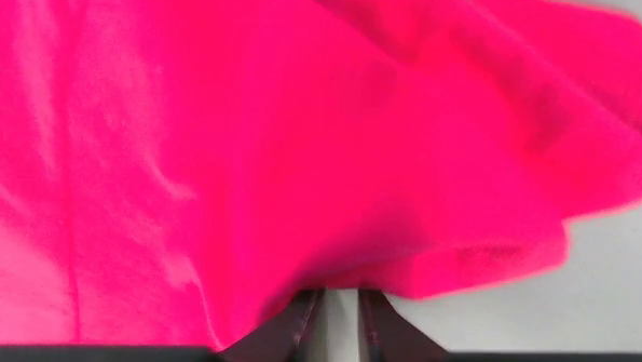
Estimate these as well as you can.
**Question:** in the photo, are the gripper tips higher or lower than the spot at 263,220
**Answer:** lower

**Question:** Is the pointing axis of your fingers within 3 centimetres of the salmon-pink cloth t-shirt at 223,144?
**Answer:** nope

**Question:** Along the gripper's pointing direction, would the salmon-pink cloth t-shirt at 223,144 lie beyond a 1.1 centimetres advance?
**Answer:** yep

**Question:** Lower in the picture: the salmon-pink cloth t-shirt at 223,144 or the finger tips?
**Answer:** the finger tips

